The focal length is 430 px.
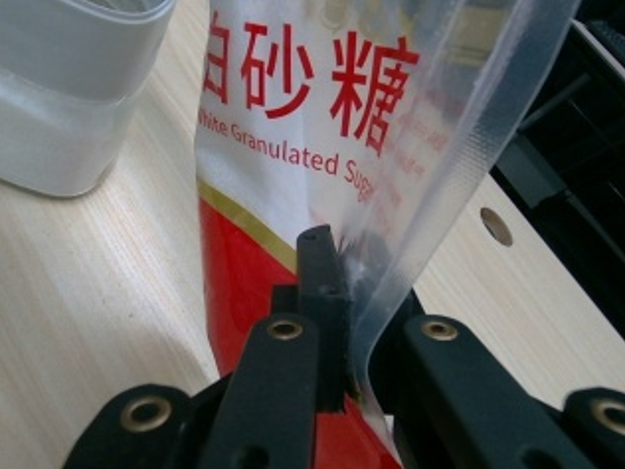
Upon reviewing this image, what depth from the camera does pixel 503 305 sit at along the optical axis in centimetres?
38.3

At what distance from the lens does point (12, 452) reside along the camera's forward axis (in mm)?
144

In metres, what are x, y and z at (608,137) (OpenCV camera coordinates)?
(1.078, -0.354, 1.590)

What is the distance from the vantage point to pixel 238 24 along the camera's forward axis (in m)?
0.10

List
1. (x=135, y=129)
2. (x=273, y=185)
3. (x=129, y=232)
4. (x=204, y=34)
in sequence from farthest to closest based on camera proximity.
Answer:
(x=204, y=34), (x=135, y=129), (x=129, y=232), (x=273, y=185)

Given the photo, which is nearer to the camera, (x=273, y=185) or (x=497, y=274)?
(x=273, y=185)

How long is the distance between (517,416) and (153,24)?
15.5 cm

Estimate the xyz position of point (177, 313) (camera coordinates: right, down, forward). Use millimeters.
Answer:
(-66, 38, 206)

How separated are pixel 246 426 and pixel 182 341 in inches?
6.33

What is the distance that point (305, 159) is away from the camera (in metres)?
0.10

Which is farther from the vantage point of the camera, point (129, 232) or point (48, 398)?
point (129, 232)

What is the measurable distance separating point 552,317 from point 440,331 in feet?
1.37

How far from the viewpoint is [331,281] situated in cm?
8.0

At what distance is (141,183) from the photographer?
23.4 centimetres

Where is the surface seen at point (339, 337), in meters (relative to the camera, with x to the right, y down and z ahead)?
(0.005, 0.019, 0.080)

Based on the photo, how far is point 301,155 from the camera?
96 mm

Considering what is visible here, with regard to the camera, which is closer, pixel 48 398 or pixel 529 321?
pixel 48 398

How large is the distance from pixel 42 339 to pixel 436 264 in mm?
283

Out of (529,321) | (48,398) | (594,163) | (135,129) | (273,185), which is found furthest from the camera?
(594,163)

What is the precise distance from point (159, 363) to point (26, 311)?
0.06m

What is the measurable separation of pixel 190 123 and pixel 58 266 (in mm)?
132

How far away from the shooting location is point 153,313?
0.653 feet

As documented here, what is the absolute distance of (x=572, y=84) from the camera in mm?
1413
